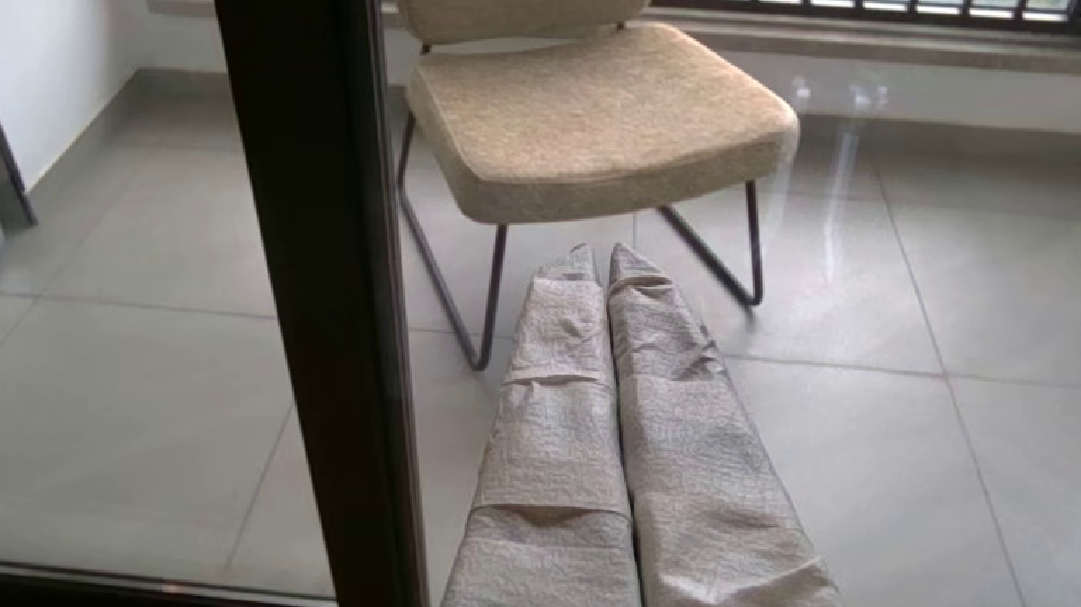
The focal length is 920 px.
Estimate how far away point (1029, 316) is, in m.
1.82
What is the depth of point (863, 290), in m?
1.88
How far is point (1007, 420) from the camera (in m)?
1.64
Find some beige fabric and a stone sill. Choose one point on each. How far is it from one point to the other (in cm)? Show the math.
Beige fabric: at (607, 125), depth: about 160.2 cm
Stone sill: at (738, 34), depth: about 214.6 cm
Difference in the image plane: about 49.9 cm
Depth difference = 214.6 - 160.2 = 54.4 cm
Distance = sqrt(difference in the image plane^2 + depth difference^2) = sqrt(49.9^2 + 54.4^2) = 73.8 cm
